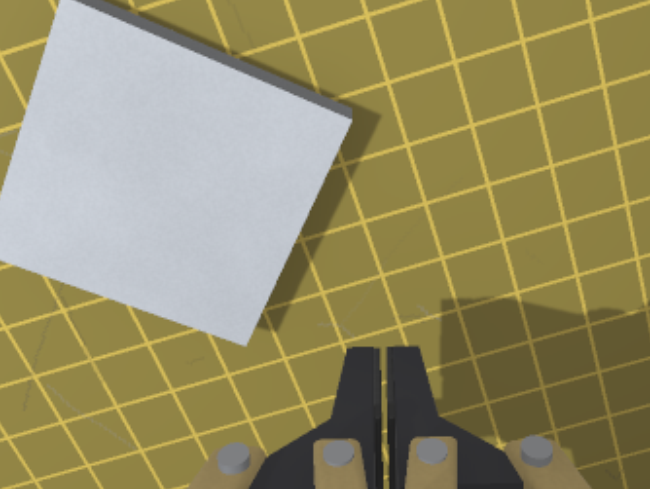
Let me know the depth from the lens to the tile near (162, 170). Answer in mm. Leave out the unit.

135

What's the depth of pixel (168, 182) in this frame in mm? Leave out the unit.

136

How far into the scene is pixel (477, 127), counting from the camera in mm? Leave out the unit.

137

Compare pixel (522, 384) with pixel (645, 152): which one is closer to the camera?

pixel (645, 152)

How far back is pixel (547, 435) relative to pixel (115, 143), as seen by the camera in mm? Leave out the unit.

40

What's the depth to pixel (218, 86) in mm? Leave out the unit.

127

